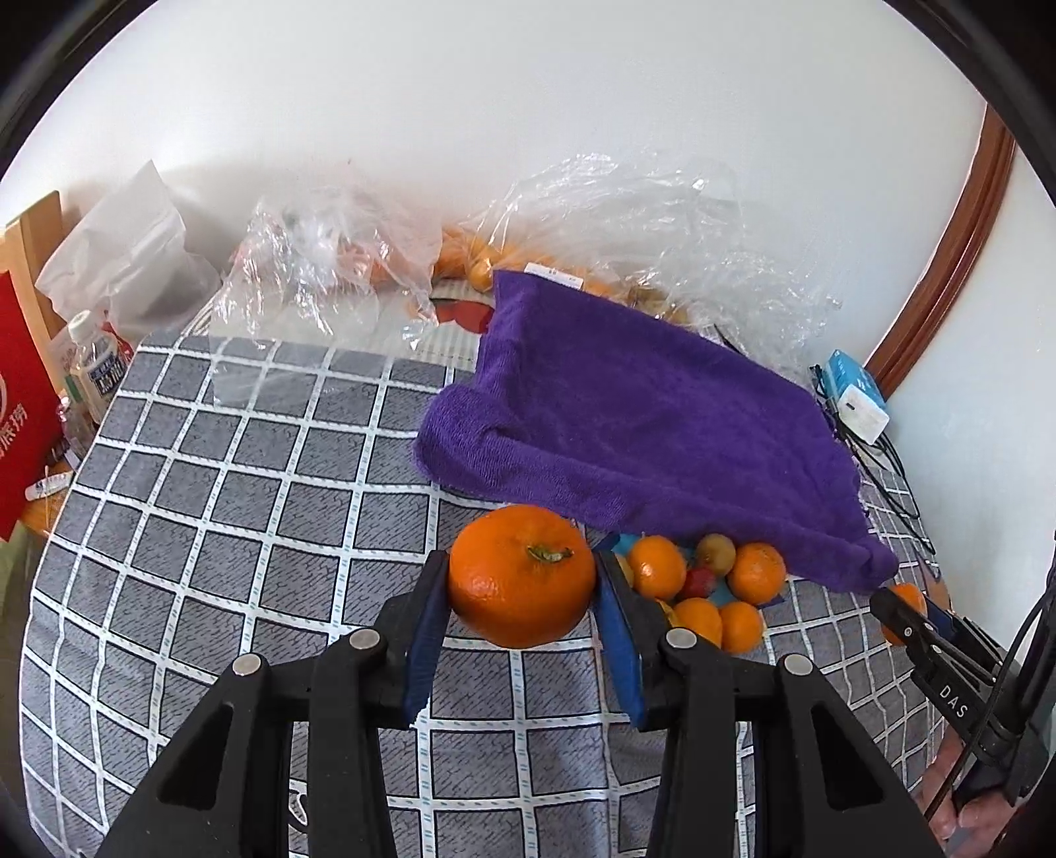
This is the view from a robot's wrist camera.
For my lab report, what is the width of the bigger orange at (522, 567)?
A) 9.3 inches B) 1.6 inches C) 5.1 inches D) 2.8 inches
B)
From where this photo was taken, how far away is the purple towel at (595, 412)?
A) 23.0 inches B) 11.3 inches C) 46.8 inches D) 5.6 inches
B)
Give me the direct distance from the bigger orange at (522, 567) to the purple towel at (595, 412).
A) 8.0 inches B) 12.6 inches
A)
